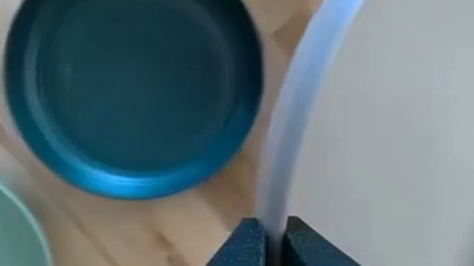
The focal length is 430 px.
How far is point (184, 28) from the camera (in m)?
0.35
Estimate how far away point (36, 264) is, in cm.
33.6
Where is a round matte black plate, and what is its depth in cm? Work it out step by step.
Position in the image: (135, 72)
Edges: (5, 70), (261, 70)
Size in pixels = 261 − 5 = 256 px
True size ≈ 19.5 cm
Distance from the camera = focal length × true size / size in pixels = 430 × 19.5 / 256 = 32.8 cm
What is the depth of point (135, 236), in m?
0.36
